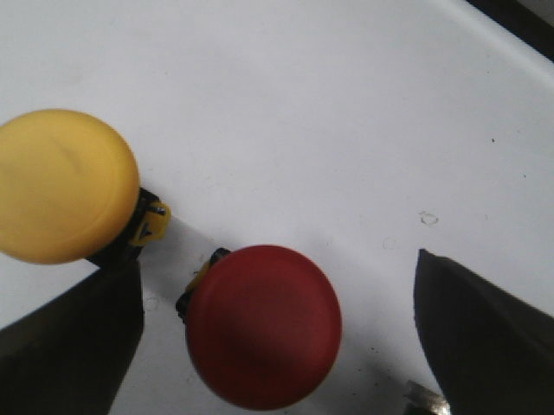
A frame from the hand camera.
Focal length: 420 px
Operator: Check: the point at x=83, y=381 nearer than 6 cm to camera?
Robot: No.
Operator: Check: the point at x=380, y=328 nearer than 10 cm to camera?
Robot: No.
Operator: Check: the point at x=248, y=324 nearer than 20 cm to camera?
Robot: Yes.
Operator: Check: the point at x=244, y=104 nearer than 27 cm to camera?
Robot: Yes.
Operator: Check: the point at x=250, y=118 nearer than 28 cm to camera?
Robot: Yes.
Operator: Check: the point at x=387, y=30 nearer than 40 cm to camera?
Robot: Yes.
